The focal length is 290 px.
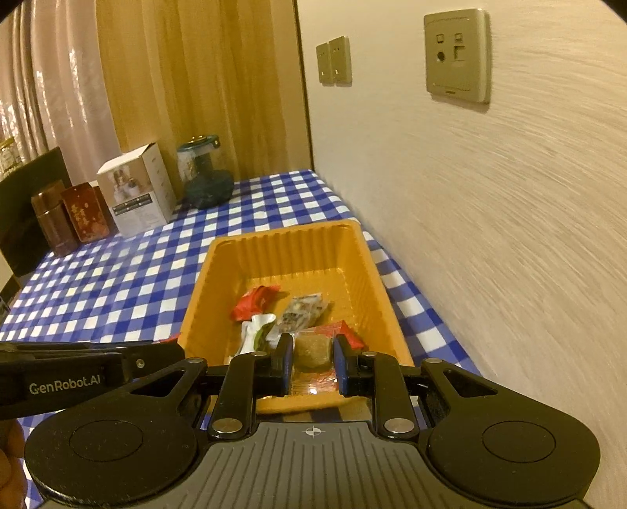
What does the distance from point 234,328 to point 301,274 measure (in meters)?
0.130

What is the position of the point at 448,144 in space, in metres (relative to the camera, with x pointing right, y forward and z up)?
(0.135, 0.246, 0.122)

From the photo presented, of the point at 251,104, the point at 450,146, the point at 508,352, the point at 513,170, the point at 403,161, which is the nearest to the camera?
the point at 513,170

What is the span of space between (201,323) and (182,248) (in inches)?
11.24

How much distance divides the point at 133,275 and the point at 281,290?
0.307m

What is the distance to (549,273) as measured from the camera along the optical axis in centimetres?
16.3

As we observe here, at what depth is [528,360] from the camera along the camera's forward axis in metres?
0.193

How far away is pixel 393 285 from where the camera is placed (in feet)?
1.277

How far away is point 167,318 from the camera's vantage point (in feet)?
1.271

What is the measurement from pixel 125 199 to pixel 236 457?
27.27 inches

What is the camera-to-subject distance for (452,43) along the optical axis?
0.174 meters

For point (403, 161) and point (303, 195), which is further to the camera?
point (303, 195)

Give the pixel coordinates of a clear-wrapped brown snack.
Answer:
[312, 349]

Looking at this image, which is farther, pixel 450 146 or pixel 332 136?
pixel 332 136

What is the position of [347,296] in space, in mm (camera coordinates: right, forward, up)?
(49, 383, -35)

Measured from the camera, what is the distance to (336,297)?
385mm

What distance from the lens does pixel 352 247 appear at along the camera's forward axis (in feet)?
1.257

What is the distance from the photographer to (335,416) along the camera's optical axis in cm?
25.4
